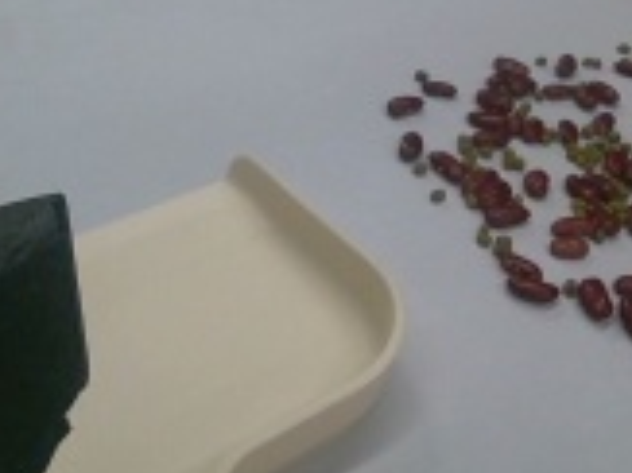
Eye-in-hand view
Range to point (118, 29), in inches? A rough figure will do. Tell me briefly.
About 14 inches from the camera.
How much depth separates point (83, 102) from point (257, 25), in inches? A rough figure will do. Answer in a sentence.
The gap is 2 inches.
What's the range from the camera to point (358, 269), in inches? A rough figure will do. Tell me briefly.
About 9 inches.
What's the distance from my viewpoint to point (575, 9), in inches? A rough figure will do. Answer in a sentence.
Its depth is about 16 inches.
the depth at point (471, 67), in inches? A rough figure will do. Tell me briefly.
Around 14 inches.
